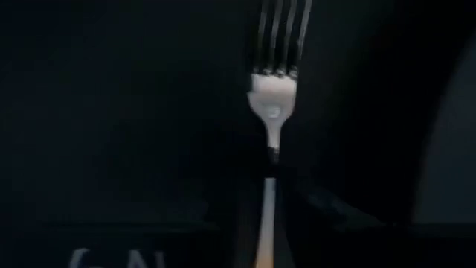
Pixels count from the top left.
Please estimate the fingertips' distance from the fork near [277, 82]. Answer: 0.044 meters
